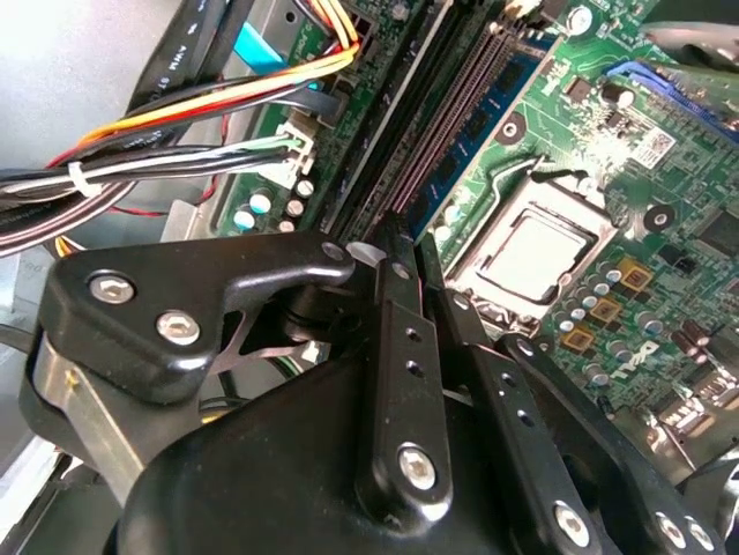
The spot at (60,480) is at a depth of 16.8cm.
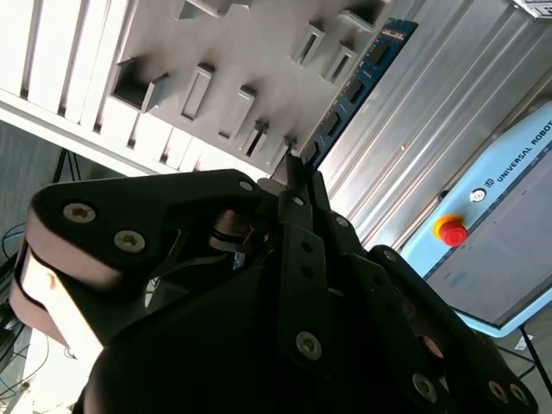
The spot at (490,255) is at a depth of 43.3cm.
